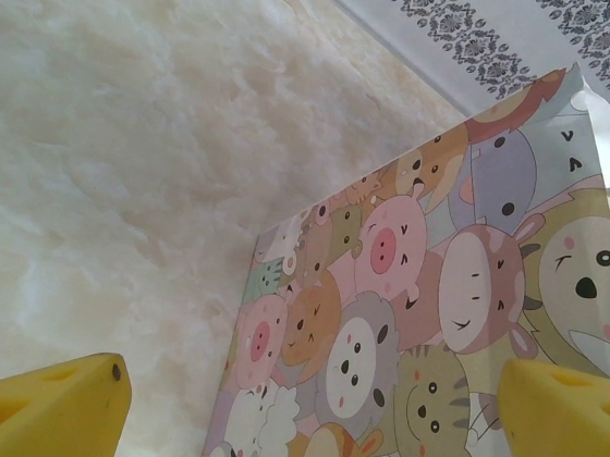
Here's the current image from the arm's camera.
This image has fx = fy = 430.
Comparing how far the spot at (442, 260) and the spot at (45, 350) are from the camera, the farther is the spot at (45, 350).
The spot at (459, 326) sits 174 mm from the camera.
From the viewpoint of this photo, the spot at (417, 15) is 607 mm away.
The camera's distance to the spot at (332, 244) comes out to 282 mm.
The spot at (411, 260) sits 213 mm from the camera.
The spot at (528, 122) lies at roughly 184 mm from the camera.
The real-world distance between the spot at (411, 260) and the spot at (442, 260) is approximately 20 mm.
